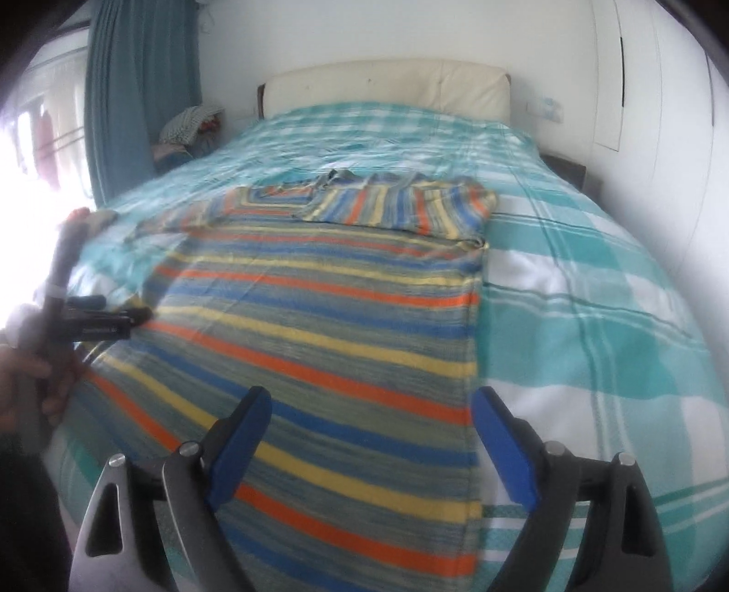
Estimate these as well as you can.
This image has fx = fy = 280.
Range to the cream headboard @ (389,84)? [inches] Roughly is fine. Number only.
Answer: 51
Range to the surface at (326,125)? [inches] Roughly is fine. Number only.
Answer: 52
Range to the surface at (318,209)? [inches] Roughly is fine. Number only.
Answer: 14
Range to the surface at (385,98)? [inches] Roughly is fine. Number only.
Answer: 53
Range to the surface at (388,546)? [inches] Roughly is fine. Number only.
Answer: 3
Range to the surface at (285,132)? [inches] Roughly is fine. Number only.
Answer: 54
